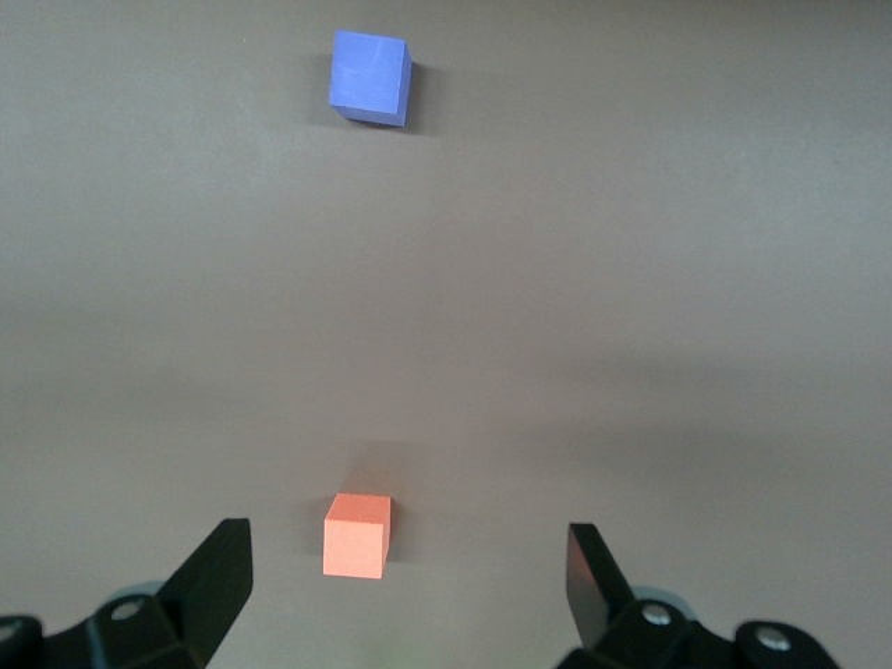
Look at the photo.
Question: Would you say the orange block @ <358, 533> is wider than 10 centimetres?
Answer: no

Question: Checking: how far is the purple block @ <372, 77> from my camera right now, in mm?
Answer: The depth is 454 millimetres.

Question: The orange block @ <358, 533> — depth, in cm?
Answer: Maybe 54.4 centimetres.

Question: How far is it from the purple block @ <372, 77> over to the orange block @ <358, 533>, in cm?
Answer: Somewhere around 42.8 centimetres.

